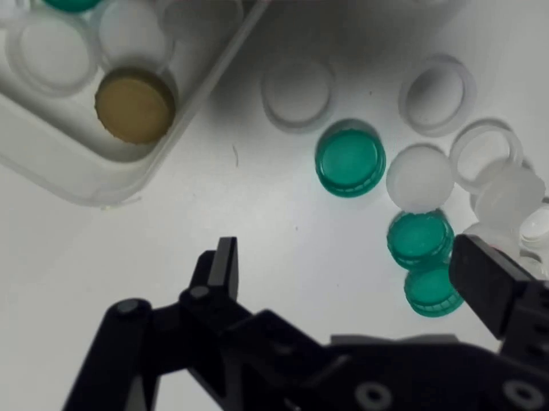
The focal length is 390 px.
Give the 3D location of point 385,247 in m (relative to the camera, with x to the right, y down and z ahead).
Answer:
(0.073, 0.028, 0.260)

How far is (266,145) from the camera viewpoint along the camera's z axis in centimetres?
22.8

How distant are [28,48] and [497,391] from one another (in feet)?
0.764

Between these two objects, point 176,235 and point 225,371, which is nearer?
point 225,371

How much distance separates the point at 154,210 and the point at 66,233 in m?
0.057

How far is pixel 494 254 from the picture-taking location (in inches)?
5.40

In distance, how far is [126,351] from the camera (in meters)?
0.089

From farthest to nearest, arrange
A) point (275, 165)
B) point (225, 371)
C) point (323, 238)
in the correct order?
point (323, 238) > point (275, 165) > point (225, 371)

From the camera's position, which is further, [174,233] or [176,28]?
[174,233]

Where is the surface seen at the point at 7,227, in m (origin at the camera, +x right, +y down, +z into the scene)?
(-0.162, 0.013, 0.236)

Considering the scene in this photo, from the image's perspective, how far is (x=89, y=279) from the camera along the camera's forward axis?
254mm

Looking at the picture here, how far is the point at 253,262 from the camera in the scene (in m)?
0.257

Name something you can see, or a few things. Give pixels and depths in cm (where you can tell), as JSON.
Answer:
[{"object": "clear container", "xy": [106, 191]}, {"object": "green cap", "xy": [430, 290], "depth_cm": 27.0}]

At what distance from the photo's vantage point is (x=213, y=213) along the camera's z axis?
0.793ft

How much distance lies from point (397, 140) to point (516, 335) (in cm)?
15.8

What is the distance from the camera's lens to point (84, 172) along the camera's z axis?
20.7cm

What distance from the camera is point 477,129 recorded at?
23.1 centimetres

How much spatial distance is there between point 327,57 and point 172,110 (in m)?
0.087
